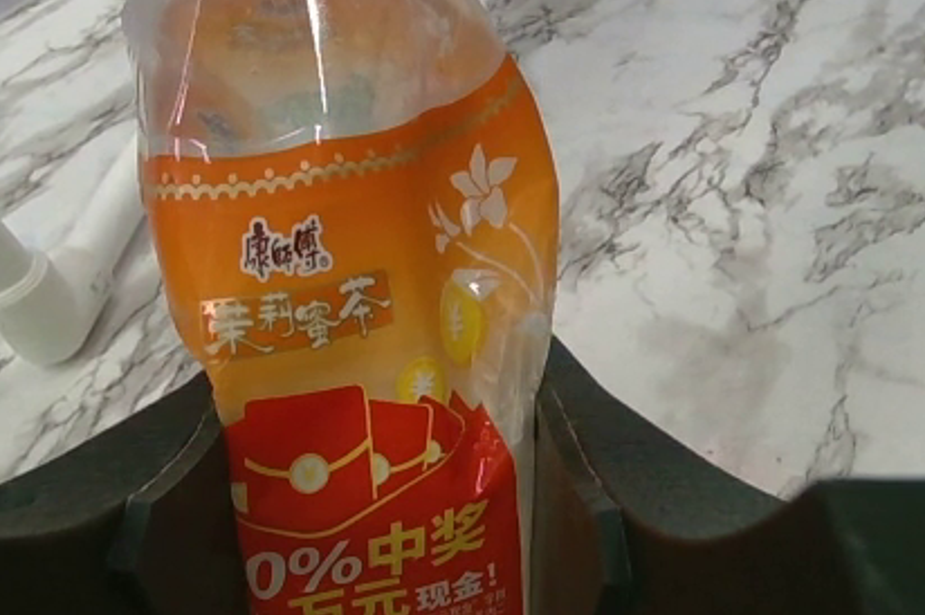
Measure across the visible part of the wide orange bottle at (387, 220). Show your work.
Physical size ≈ 5.3 cm
Endpoints: (161, 266), (556, 187)
Size in the image = √((556 - 161)² + (266 - 187)²) = 403 px
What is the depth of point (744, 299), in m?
0.331
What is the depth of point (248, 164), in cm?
9.7
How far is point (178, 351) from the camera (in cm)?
37.7
